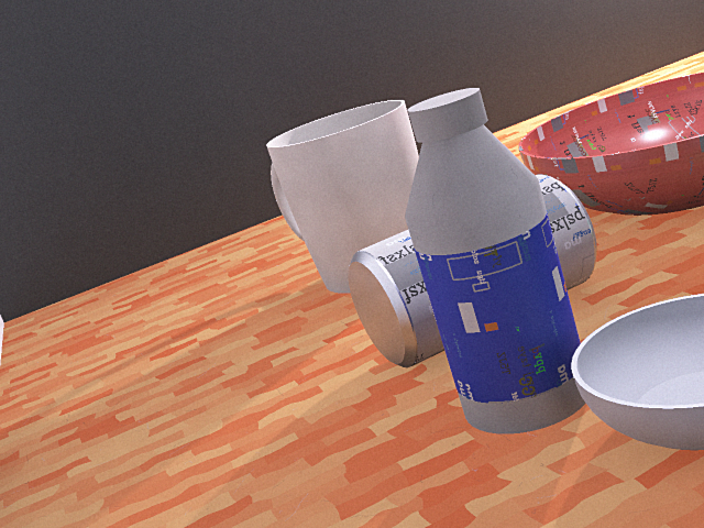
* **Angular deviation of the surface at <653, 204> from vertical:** 53 degrees
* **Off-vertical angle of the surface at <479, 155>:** 30 degrees
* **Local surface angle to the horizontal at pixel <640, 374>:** 41 degrees
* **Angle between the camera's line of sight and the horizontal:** 16 degrees
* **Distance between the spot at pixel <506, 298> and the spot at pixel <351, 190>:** 0.244 m
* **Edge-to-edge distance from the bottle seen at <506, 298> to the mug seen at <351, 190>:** 0.184 m
